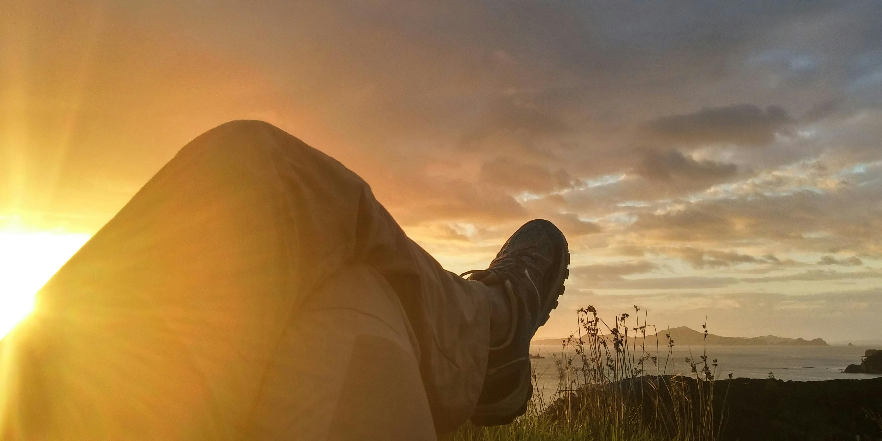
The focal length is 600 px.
| camera proximity the hiking shoe located at (529, 312) vs the surface at (332, 209) | The surface at (332, 209) |
| the shoe sole located at (525, 383) depth from viewpoint | 29.5 inches |
| the surface at (104, 378) z-depth | 14.3 inches |
| camera depth of the surface at (39, 348) | 14.2 inches |
| the surface at (319, 225) depth (from camera) | 16.8 inches |
| Distance (the hiking shoe located at (529, 312), the shoe sole located at (525, 383)) | 3.7 inches |
